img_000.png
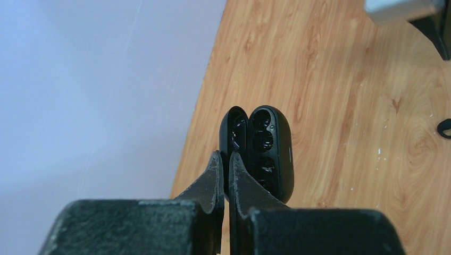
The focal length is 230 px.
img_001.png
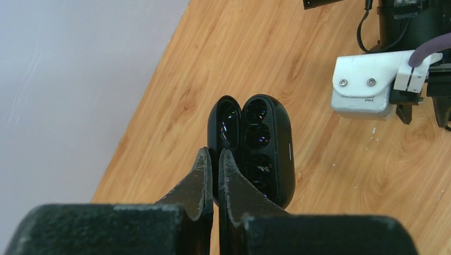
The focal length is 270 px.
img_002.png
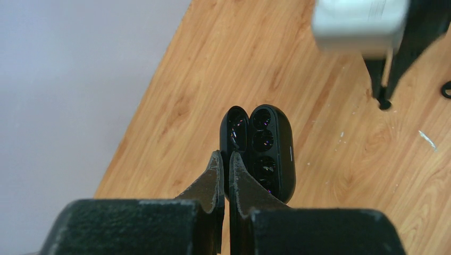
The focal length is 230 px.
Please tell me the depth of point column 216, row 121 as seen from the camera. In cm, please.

49.1 centimeters.

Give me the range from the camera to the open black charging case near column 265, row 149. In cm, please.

15.0 centimeters.

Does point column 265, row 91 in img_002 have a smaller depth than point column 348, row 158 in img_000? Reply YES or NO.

NO.

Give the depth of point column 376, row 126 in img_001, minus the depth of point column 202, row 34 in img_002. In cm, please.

-20.5 centimeters.

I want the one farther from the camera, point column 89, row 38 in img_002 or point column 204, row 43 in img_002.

Point column 204, row 43 in img_002.

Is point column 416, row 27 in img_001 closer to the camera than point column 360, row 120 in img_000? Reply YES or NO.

YES.

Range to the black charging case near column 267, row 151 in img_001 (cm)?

14.7 centimeters.

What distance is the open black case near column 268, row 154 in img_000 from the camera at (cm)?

14.6 centimeters.

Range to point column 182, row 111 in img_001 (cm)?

57.0 centimeters.

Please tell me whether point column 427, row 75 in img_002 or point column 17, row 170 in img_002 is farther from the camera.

Point column 17, row 170 in img_002.

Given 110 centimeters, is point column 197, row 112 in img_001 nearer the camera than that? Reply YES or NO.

YES.

